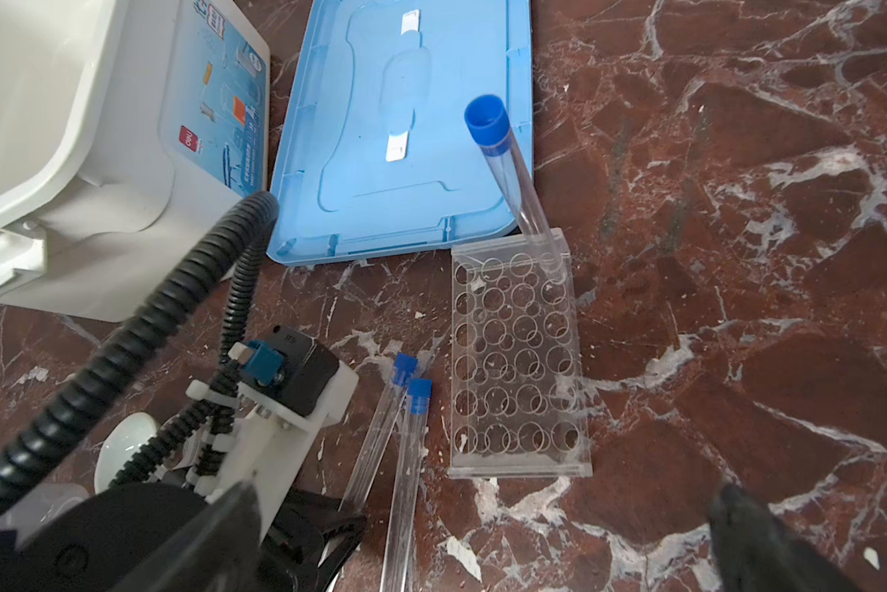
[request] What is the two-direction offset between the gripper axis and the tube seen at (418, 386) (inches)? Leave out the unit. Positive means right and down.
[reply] [-1.5, 4.9]
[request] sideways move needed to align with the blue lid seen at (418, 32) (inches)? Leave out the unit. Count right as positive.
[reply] -2.1
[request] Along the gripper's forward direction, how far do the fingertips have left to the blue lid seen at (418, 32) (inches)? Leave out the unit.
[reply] 16.6
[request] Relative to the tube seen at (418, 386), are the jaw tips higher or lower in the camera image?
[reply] lower
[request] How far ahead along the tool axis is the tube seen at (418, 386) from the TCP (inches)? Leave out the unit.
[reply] 6.6
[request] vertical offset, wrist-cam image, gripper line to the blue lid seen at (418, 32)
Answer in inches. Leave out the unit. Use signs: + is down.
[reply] -2.6
